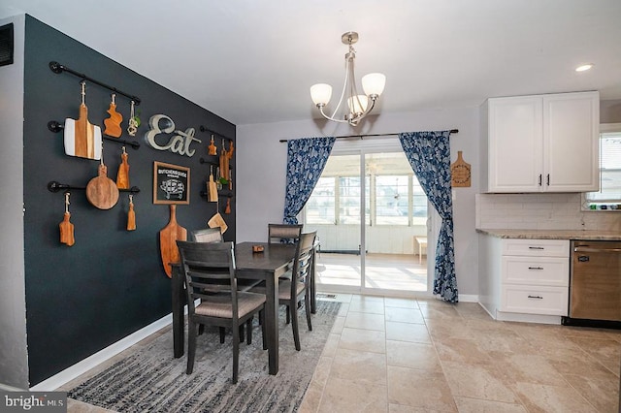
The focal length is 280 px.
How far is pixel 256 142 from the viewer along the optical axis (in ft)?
14.2

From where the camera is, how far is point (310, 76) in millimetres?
2689

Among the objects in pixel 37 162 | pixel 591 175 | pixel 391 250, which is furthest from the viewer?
pixel 391 250

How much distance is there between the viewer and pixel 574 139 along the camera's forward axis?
308 centimetres

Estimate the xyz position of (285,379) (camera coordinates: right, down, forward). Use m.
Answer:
(-0.18, 1.25, 2.04)

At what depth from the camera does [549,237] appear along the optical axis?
9.39 ft

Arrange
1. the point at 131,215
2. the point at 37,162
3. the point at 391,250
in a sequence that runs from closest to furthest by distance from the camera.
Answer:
the point at 37,162 < the point at 131,215 < the point at 391,250

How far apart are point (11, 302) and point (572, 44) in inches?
172

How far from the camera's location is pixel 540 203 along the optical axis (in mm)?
3408

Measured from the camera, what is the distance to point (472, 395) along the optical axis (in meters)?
1.87

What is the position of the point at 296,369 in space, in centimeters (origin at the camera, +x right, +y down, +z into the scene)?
(-11, 124, 215)

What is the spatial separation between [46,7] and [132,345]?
8.54 ft

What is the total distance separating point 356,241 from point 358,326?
1.38 meters

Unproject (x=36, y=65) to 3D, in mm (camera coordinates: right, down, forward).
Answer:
(-1803, -929, 1865)

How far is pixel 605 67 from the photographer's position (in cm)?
253

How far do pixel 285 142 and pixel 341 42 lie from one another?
7.12 ft

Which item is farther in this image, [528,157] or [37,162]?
[528,157]

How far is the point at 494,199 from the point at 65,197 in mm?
4302

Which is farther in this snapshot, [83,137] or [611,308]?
[611,308]

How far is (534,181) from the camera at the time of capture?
3174 mm

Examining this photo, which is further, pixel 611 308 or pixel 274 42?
pixel 611 308

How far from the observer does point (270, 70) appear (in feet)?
8.45

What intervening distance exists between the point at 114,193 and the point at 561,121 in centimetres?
448
